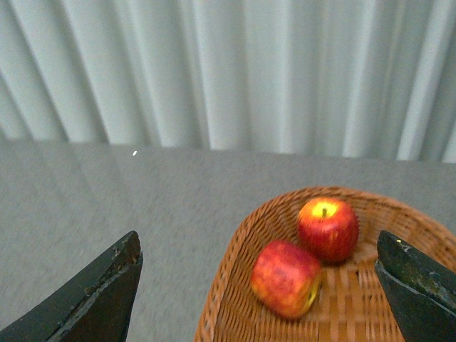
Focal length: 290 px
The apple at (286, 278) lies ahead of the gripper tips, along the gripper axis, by 9.9 centimetres.
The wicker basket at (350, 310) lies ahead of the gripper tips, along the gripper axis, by 10.4 centimetres.
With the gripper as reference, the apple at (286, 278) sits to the right.
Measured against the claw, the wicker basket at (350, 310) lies right.
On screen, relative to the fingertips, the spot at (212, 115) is higher.
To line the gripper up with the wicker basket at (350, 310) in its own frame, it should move 11.8 centimetres to the right and 19.5 centimetres down.
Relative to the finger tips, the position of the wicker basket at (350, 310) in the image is lower.
